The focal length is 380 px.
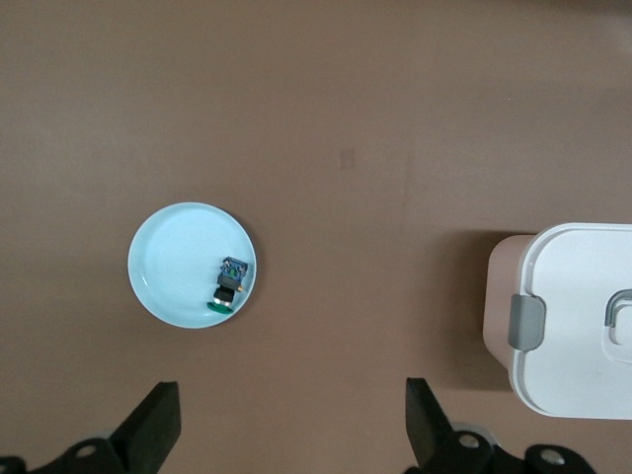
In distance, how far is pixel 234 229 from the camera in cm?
56.5

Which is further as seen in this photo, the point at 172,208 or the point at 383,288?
the point at 383,288

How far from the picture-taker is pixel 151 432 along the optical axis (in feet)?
0.41

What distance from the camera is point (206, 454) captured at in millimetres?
599

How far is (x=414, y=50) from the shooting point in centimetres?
56.1

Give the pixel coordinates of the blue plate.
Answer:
(174, 267)

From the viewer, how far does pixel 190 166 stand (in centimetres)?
56.1

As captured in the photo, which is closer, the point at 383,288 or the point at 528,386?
the point at 528,386

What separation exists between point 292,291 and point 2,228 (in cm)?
43.6

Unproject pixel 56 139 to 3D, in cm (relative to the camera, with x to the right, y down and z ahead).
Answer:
(-38.1, -14.7, 55.0)

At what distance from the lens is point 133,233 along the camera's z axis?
56.6cm

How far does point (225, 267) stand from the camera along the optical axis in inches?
21.62

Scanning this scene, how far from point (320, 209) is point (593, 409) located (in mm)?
427

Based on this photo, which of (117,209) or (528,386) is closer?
(528,386)

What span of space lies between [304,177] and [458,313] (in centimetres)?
31.9

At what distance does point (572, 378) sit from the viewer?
449mm

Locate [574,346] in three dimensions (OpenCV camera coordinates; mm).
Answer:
(299, 123, 445)

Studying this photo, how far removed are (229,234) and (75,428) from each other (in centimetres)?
38.6
